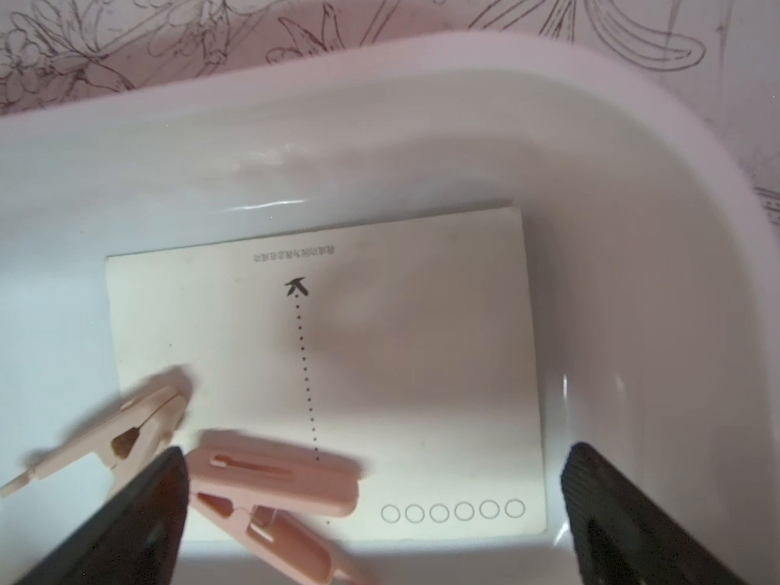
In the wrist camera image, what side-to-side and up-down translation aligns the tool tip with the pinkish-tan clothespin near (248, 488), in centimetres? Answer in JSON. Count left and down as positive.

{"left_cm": 4.0, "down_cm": 3.3}

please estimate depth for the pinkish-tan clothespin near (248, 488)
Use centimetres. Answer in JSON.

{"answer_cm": 12.6}

